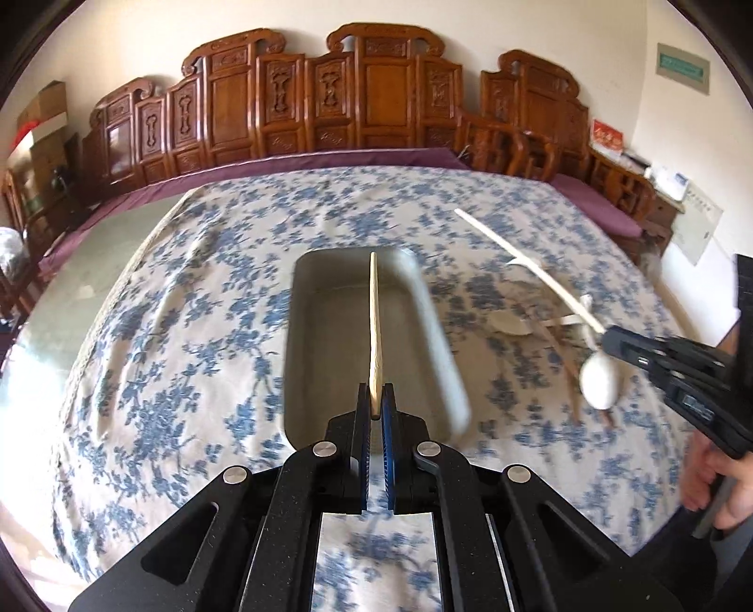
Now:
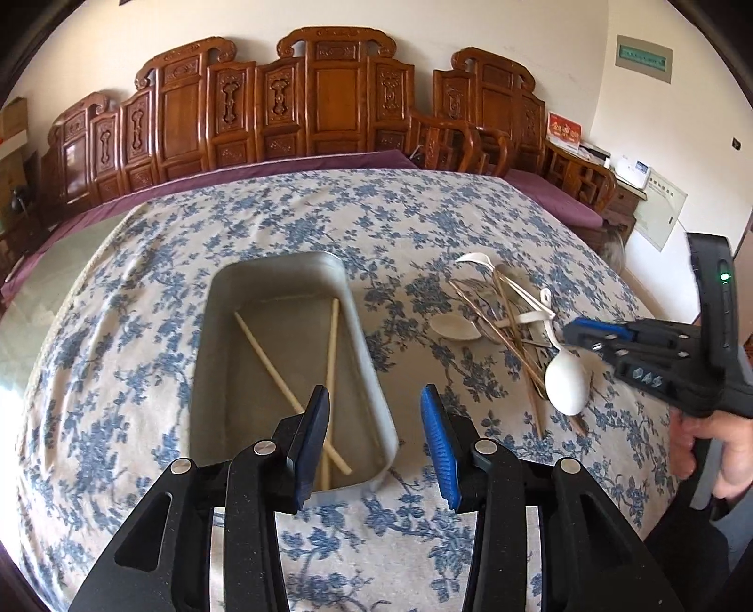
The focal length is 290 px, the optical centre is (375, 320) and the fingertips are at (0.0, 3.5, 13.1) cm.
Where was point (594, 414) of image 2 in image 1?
[620, 412]
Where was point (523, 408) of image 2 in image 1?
[561, 399]
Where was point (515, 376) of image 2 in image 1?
[556, 370]
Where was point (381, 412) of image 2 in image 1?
[450, 390]
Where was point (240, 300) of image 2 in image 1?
[315, 286]
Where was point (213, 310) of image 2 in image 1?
[295, 294]
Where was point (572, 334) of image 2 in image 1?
[613, 342]
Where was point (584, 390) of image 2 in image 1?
[614, 389]
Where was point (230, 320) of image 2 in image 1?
[306, 303]
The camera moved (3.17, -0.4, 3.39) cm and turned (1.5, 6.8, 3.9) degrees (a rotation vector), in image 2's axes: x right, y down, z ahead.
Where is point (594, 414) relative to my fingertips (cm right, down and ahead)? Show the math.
In image 1: (620, 412)
Lens distortion: too large to triangulate
Depth ≈ 21.8 cm
Right of the camera ≈ 21.9 cm
Down from the camera ≈ 9.5 cm
From the fingertips = (right, down, depth) - fingertips = (21.9, 9.5, 21.8) - (0.0, 3.5, 13.1) = (21.9, 6.0, 8.7) cm
Between the fingers? no
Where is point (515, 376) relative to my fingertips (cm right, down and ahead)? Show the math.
In image 1: (556, 370)
Lens distortion: too large to triangulate
Depth ≈ 25.0 cm
Right of the camera ≈ 13.3 cm
Down from the camera ≈ 5.3 cm
From the fingertips = (right, down, depth) - fingertips = (13.3, 5.3, 25.0) - (0.0, 3.5, 13.1) = (13.3, 1.8, 11.9) cm
Between the fingers? no
